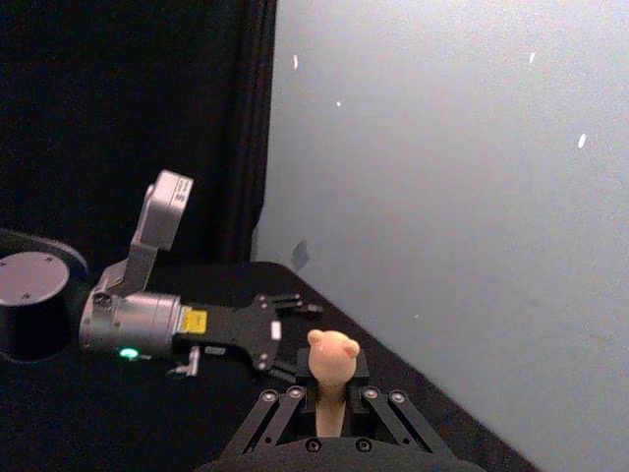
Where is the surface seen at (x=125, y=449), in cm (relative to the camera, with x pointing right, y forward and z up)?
(-18.2, 37.4, -20.9)

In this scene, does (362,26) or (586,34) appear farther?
(362,26)

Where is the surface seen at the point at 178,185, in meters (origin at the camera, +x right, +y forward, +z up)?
(-0.092, 0.265, 0.035)

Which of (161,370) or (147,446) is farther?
(161,370)

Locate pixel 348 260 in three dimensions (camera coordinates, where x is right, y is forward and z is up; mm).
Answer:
(67, 718, -45)

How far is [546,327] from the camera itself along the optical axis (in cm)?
43.2

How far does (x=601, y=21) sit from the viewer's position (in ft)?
1.248

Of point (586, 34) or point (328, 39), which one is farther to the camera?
point (328, 39)

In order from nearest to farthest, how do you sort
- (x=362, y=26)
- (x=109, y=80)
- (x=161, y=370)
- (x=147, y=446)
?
1. (x=147, y=446)
2. (x=161, y=370)
3. (x=362, y=26)
4. (x=109, y=80)

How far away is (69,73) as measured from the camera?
2.596ft

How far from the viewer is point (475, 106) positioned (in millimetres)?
496

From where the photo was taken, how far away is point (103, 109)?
83.6 centimetres

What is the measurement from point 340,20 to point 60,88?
1.921ft

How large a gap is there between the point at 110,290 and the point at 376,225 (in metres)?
0.444

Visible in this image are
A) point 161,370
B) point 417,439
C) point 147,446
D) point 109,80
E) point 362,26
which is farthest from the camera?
point 109,80

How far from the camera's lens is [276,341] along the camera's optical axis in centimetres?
36.5

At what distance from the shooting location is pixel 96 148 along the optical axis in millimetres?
853

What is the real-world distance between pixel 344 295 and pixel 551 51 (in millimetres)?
485

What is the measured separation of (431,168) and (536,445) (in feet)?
1.209

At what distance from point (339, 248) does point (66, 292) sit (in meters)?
0.497

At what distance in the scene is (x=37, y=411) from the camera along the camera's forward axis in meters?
0.397

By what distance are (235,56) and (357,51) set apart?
37.4 cm

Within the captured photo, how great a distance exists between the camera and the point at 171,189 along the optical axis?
26.0 cm
